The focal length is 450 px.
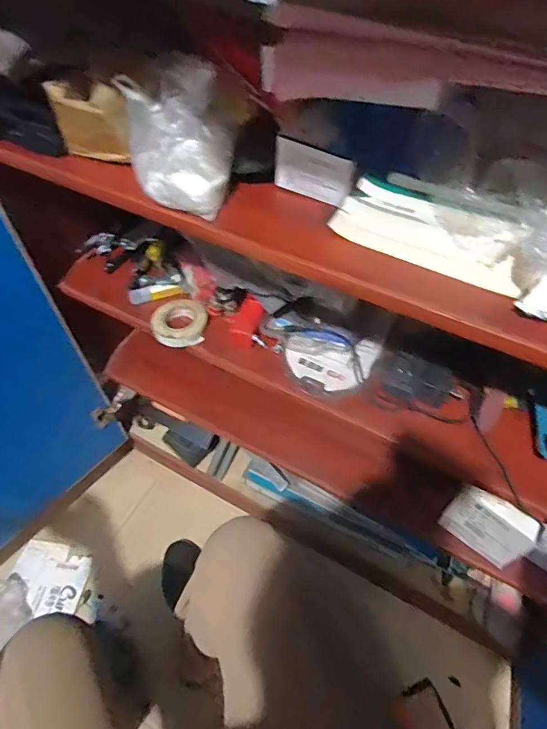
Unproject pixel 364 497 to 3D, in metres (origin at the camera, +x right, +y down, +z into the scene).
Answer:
(0.190, 0.273, 0.943)

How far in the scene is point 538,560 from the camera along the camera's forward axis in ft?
2.360

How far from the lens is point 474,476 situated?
22.99 inches

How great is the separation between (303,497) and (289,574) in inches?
6.06

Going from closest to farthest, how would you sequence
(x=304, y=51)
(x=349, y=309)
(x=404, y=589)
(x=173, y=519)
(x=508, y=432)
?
(x=304, y=51), (x=508, y=432), (x=349, y=309), (x=404, y=589), (x=173, y=519)

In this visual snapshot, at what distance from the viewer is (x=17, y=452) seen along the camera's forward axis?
96.1cm

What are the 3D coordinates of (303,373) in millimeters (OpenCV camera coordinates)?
(43, 12, 633)

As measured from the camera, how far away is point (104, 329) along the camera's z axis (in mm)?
1058

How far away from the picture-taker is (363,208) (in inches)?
17.10

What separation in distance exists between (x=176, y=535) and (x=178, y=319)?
1.904 feet

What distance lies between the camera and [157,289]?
2.390 ft

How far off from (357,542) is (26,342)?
2.478ft

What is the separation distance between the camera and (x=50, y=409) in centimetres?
95.9

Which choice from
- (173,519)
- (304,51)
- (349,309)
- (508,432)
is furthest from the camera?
(173,519)

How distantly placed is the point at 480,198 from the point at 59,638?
730 millimetres

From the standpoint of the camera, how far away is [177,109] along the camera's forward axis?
15.82 inches

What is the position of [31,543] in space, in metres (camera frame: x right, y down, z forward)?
(-0.540, 0.399, 1.072)

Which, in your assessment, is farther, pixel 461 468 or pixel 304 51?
pixel 461 468

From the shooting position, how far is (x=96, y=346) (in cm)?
106.5

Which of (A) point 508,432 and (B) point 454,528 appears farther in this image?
(B) point 454,528

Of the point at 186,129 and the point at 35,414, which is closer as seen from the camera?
the point at 186,129

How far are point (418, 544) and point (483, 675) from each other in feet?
0.796

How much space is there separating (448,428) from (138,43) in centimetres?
61.3
